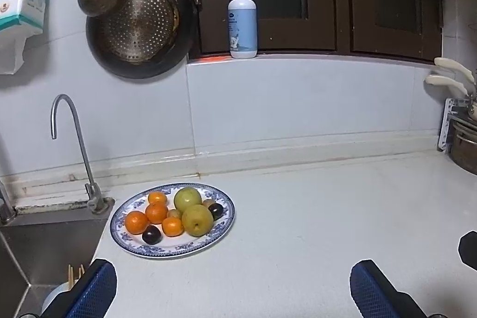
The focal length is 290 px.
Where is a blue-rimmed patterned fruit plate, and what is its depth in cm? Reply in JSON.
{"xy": [181, 245], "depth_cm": 41.3}
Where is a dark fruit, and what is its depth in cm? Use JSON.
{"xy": [152, 235], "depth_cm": 42.3}
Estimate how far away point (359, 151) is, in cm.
66.9
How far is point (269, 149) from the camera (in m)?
0.640
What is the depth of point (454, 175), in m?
0.566
